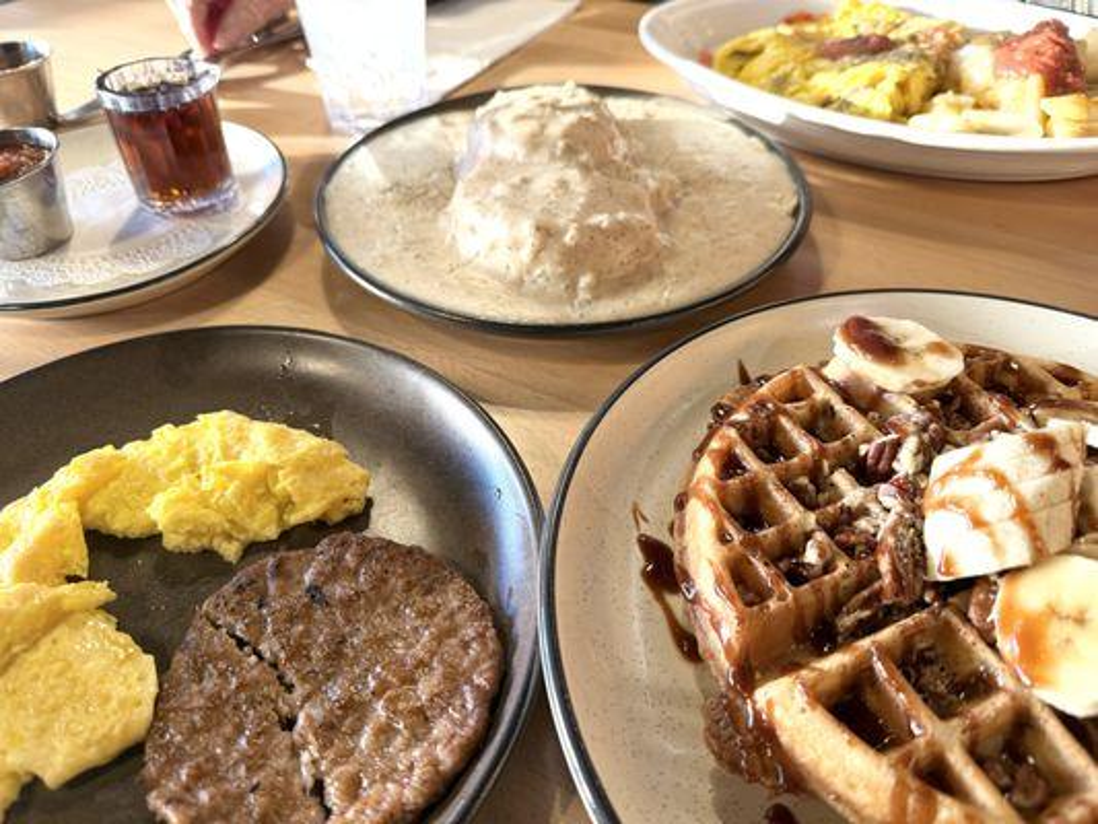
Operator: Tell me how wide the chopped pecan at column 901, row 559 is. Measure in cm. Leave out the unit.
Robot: 1.3
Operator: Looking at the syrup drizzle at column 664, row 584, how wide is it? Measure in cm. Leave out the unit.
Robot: 1.0
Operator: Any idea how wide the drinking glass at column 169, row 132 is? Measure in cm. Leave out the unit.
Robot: 4.0
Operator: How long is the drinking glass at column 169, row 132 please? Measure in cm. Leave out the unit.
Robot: 6.2
